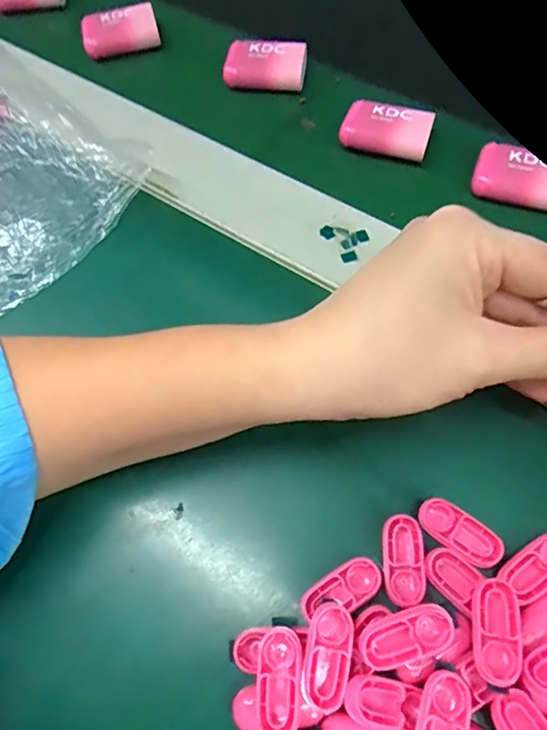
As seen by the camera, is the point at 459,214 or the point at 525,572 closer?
the point at 459,214

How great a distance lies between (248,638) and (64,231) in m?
0.227

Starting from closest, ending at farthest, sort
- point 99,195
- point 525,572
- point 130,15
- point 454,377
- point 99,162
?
point 454,377 < point 525,572 < point 99,162 < point 99,195 < point 130,15

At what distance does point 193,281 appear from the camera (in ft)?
0.922

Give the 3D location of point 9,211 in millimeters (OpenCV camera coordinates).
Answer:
(-146, -85, 290)

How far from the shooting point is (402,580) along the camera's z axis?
20.7 centimetres

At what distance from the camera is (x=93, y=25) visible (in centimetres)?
35.0

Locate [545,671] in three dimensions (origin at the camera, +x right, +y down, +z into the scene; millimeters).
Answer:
(96, 108, 185)

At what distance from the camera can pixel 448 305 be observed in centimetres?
17.0

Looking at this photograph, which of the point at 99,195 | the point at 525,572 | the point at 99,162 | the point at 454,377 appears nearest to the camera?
the point at 454,377

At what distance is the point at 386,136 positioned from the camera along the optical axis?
0.981ft

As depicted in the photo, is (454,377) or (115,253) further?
(115,253)

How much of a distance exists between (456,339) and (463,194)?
163 millimetres

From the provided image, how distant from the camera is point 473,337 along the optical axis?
0.557 feet

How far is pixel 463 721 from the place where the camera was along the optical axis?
176 mm

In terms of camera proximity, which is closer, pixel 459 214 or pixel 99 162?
pixel 459 214

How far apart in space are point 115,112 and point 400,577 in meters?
0.284

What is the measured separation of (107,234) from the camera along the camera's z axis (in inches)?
11.45

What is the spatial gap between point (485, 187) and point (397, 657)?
23.4 centimetres

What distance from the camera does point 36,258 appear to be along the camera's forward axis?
28.5 centimetres

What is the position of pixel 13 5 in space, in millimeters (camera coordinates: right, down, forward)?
(-193, -267, 389)

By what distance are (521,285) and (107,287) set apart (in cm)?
20.3

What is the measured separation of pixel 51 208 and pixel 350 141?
0.572 ft
